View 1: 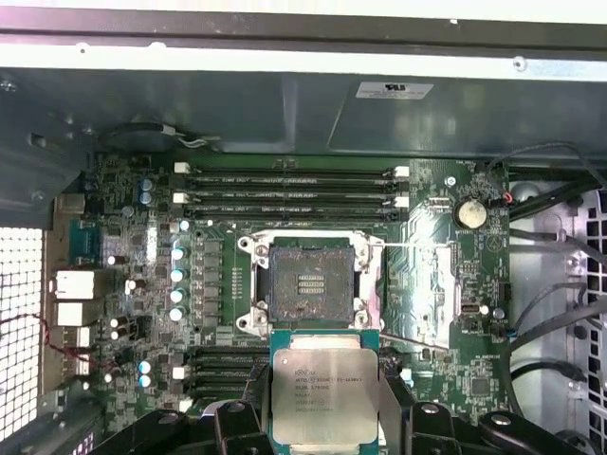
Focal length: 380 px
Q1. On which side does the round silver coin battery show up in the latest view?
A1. Right

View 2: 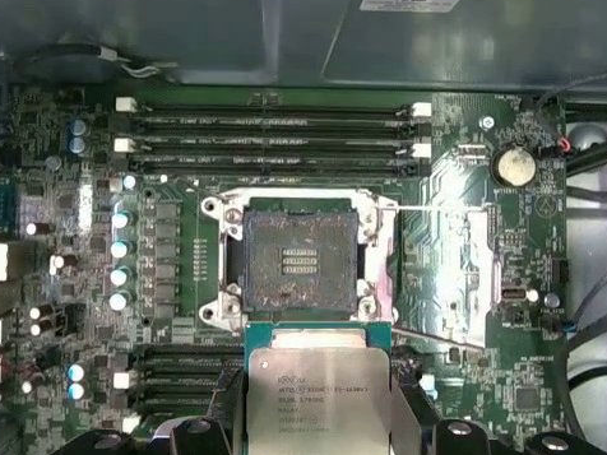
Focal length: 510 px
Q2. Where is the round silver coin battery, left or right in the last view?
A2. Right

